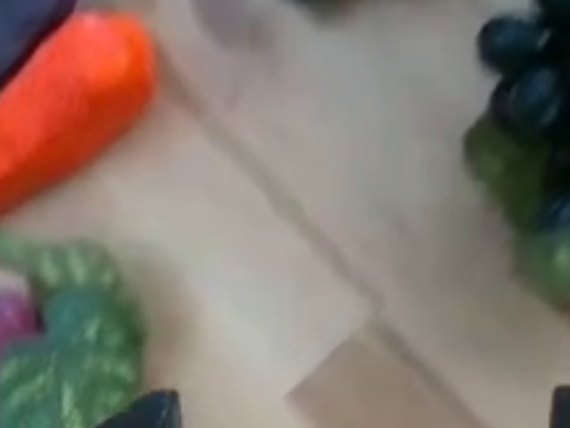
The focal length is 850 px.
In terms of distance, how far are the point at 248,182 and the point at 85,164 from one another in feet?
0.190

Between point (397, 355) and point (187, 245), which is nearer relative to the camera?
point (397, 355)

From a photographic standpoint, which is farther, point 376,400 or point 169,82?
point 169,82

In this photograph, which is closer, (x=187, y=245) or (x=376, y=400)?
(x=376, y=400)

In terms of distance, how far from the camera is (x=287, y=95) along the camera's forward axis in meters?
0.264

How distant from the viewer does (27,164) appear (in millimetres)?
268

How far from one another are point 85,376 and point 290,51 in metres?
0.115

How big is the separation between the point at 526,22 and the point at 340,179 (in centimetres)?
7.4

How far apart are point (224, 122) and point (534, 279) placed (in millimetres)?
105

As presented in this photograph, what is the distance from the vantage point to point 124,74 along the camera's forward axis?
25.4cm

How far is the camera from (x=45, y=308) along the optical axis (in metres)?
0.252

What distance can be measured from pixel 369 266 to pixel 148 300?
2.90 inches

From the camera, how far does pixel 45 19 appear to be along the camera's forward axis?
0.876ft

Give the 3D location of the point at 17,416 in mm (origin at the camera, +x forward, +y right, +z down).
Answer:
(234, -75, 57)

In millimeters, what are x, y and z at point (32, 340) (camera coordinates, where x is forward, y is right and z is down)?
(242, -72, 36)

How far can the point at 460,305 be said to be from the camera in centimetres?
24.4

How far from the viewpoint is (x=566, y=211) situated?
200 millimetres

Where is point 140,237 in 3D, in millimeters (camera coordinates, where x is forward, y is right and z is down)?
(277, -47, 8)

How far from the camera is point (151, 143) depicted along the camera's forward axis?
27.7 cm

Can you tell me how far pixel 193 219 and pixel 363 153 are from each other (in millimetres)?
58

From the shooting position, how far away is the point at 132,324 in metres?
0.260
